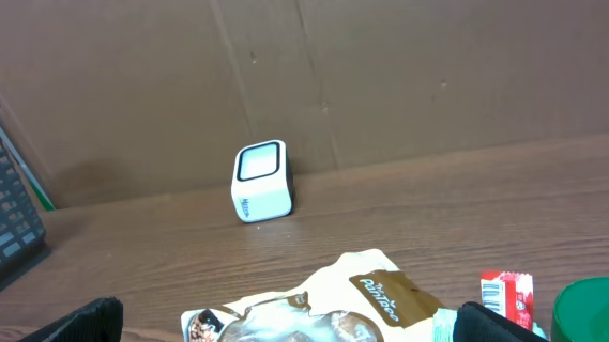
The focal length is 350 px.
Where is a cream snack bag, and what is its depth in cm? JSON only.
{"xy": [334, 331], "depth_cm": 28.9}
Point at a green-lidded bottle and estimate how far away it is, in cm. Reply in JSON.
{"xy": [594, 313], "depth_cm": 17.5}
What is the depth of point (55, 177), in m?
0.91
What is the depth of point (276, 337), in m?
0.30
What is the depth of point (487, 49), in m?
0.49
